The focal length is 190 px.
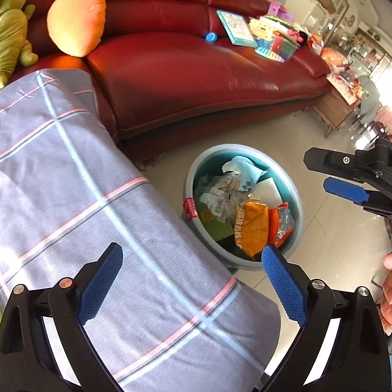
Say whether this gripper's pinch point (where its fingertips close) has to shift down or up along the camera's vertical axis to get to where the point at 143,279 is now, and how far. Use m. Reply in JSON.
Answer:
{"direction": "down", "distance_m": 0.041}

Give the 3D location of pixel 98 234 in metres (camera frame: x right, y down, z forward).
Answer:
(-0.093, 0.037, 0.159)

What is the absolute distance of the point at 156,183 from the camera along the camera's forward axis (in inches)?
29.57

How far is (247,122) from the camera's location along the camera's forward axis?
0.832m

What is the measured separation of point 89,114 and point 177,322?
29.5 cm

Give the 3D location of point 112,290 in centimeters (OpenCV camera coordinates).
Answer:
(-7.5, 8.5, 14.1)

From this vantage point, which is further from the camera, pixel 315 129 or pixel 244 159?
pixel 315 129

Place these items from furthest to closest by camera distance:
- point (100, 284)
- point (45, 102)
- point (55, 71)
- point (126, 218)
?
point (55, 71), point (45, 102), point (126, 218), point (100, 284)

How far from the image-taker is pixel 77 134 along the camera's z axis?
0.197 meters

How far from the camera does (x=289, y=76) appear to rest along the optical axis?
0.782 m

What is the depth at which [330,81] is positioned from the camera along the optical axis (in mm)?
1009

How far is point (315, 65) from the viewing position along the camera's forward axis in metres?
0.950

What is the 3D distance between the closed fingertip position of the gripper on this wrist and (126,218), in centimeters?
7.9

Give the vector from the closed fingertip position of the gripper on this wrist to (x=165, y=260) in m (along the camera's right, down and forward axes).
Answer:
(-0.025, 0.026, 0.036)

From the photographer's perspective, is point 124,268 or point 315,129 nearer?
point 124,268

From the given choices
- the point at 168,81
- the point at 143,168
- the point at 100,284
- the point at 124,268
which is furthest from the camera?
the point at 143,168

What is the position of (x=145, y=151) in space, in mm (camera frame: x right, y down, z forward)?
(-165, -146, 581)

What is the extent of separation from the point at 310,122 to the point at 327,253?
125.5 cm

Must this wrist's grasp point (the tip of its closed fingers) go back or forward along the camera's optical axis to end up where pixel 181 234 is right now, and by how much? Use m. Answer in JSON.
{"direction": "forward", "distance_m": 0.053}

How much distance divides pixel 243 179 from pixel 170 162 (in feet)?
1.647

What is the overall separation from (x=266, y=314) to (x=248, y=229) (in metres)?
0.152

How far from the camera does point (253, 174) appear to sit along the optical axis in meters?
0.360

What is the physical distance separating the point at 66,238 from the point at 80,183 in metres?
0.063

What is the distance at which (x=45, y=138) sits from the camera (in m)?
0.182

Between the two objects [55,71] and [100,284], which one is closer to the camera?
[100,284]

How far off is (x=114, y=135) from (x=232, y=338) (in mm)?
445

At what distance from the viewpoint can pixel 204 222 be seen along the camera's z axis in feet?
1.064
